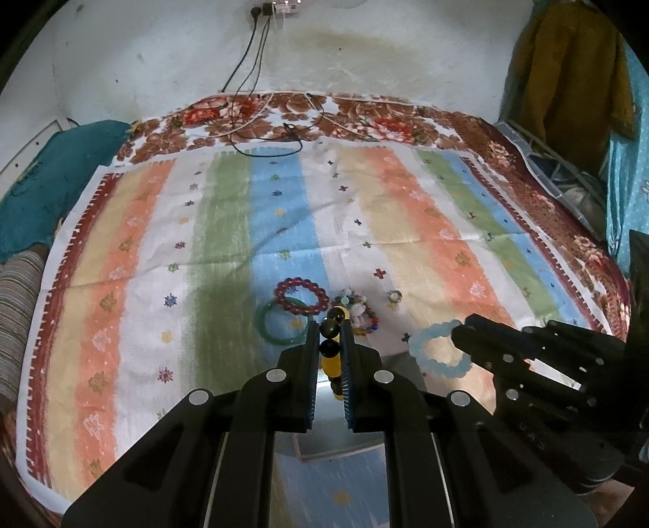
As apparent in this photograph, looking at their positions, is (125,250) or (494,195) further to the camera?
(494,195)

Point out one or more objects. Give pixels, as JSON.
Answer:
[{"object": "teal pillow", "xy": [48, 182]}, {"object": "green bangle", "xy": [280, 325]}, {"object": "multicoloured bead bracelet", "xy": [359, 312]}, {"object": "red bead bracelet", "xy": [302, 295]}, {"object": "small ring", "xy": [394, 296]}]

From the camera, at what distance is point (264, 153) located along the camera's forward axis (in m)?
0.60

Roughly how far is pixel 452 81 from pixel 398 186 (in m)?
0.78

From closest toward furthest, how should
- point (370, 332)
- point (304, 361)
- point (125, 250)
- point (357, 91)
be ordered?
1. point (304, 361)
2. point (370, 332)
3. point (125, 250)
4. point (357, 91)

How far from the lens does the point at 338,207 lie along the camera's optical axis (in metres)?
0.48

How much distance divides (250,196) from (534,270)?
2.233 ft

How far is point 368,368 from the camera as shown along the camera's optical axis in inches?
3.29

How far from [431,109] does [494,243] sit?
0.76 m

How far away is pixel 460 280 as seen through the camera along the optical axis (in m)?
0.41

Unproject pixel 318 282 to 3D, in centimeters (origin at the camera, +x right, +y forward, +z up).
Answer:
(-1.6, 37.4, -2.1)

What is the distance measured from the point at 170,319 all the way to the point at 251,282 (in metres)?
0.14

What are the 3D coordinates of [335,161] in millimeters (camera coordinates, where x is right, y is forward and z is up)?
(16, 595, 270)

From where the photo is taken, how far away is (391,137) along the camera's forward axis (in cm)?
75.1

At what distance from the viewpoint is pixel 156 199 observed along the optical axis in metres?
0.45

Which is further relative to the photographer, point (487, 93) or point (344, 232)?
point (487, 93)

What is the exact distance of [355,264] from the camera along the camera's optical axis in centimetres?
40.1

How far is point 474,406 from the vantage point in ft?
0.19
